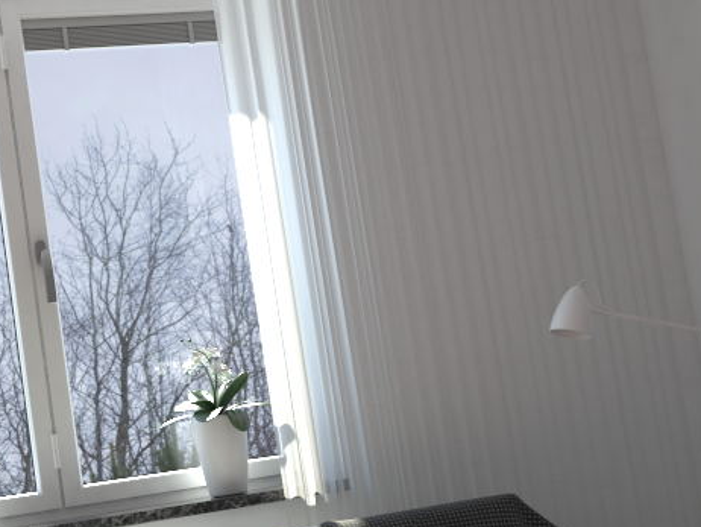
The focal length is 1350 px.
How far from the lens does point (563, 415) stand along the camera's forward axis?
3.91 metres

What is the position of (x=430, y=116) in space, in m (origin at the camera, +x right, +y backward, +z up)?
(0.22, -3.92, 0.42)

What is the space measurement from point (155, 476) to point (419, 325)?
2.80 feet

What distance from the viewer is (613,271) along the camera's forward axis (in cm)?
406

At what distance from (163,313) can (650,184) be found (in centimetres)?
155

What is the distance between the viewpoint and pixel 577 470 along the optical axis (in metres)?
3.90

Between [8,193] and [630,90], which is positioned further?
[630,90]

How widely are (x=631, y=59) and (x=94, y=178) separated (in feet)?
5.60

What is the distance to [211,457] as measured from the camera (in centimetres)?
365

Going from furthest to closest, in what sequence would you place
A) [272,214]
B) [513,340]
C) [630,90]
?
[630,90] → [513,340] → [272,214]

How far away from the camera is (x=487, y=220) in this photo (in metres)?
3.92

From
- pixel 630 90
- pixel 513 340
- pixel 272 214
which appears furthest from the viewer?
pixel 630 90

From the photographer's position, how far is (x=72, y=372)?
3728 mm

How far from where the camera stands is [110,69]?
12.9 ft

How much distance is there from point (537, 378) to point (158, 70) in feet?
4.68

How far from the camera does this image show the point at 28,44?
12.5 ft

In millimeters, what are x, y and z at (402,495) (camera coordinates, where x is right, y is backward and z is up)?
(141, -3679, -633)

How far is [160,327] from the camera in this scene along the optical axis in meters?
3.85

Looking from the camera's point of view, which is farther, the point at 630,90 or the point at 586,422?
the point at 630,90

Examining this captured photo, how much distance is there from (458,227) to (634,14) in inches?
38.9

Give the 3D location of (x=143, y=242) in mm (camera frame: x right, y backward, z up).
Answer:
(-600, -3871, 62)

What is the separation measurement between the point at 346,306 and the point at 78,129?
932mm
